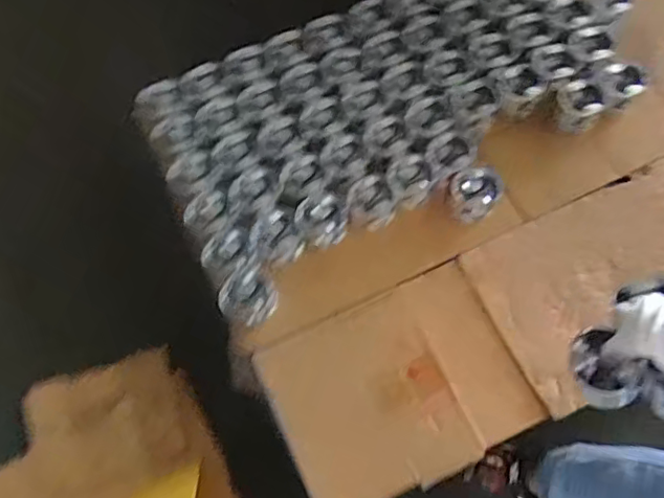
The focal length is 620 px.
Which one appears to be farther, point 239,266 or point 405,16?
point 405,16

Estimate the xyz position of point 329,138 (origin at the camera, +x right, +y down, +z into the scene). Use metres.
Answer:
(-0.005, -0.194, 1.090)

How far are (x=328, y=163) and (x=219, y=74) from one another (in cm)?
27.3

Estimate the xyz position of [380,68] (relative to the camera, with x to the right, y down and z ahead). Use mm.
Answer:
(90, -334, 1150)

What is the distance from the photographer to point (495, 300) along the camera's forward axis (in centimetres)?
103.3

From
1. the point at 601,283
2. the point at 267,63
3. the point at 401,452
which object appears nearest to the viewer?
the point at 401,452

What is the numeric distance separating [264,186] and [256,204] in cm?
5.5

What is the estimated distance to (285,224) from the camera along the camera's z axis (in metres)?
1.044

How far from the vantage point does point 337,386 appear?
977mm

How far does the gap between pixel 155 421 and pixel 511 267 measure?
68.0 centimetres

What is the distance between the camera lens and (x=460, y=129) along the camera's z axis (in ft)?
3.581

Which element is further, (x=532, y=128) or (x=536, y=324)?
(x=532, y=128)

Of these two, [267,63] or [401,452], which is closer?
[401,452]

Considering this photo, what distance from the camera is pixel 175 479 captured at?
1.099 m

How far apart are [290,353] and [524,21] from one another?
74.0cm

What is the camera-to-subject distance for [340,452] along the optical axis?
0.932m

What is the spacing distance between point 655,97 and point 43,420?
1.221 metres

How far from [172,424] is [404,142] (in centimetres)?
65.1

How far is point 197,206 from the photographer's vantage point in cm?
106.1

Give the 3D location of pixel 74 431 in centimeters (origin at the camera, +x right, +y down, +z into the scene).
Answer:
(-44.9, 31.9, 108.5)

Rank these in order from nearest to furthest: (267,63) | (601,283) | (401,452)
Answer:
(401,452), (601,283), (267,63)

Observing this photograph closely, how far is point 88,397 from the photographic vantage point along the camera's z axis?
1.096m

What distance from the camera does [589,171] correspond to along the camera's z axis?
1174 millimetres
